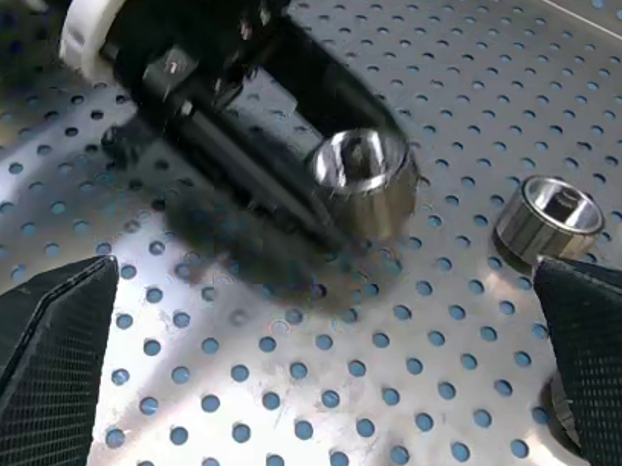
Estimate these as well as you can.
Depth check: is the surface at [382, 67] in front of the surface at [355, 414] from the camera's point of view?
no
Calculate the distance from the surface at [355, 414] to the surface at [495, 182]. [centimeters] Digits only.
12.6
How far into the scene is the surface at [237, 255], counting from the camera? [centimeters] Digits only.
24.0
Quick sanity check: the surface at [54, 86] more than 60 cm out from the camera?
no
